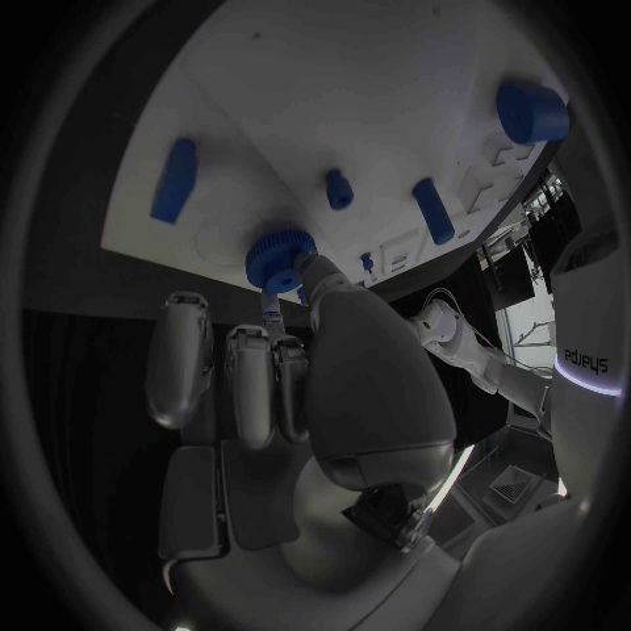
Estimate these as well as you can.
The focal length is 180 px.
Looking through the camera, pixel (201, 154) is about 61 mm away.
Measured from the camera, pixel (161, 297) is 160 mm away.
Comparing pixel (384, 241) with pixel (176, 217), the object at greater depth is pixel (384, 241).
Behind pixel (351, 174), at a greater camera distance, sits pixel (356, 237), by 66 mm.
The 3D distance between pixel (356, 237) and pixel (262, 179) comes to 93 mm.
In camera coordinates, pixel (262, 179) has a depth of 88 mm.
